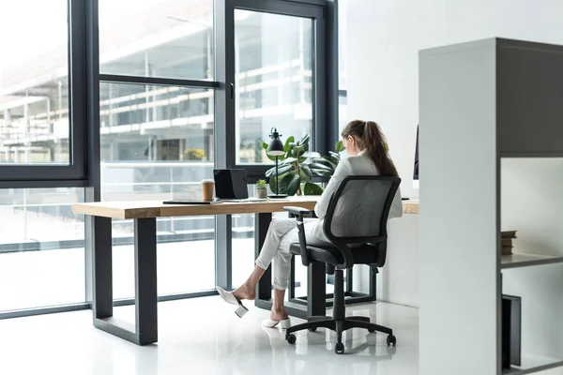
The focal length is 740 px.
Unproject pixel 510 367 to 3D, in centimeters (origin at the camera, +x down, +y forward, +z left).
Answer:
(68, 278, -86)

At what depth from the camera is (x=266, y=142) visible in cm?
591

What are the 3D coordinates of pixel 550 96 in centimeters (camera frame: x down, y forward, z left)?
(-34, 274, -100)

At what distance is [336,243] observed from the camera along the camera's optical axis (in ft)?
12.7

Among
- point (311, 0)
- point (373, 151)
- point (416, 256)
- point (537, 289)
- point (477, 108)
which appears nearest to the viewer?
point (477, 108)

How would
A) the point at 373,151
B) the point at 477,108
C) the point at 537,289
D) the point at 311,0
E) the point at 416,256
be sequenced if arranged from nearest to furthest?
the point at 477,108 < the point at 537,289 < the point at 373,151 < the point at 416,256 < the point at 311,0

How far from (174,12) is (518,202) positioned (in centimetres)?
332

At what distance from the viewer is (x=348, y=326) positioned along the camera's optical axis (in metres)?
4.12

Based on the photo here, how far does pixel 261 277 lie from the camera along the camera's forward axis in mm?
4707

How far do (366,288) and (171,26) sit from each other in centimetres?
249

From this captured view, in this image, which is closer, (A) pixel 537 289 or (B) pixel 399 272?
(A) pixel 537 289

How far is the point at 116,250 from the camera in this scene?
214 inches

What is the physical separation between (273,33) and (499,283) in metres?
3.89

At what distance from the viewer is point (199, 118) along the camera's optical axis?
5734 mm

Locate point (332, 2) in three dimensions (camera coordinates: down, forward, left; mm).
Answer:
(-1570, 6254, -433)

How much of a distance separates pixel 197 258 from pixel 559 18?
3129mm

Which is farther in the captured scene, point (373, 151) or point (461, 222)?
point (373, 151)

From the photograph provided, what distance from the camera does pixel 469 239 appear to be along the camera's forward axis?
267 cm

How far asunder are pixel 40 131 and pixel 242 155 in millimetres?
1563

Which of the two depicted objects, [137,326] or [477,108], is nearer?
[477,108]

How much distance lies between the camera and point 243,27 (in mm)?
5828

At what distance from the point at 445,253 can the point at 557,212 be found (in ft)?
2.16

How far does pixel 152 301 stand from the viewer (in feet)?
13.5
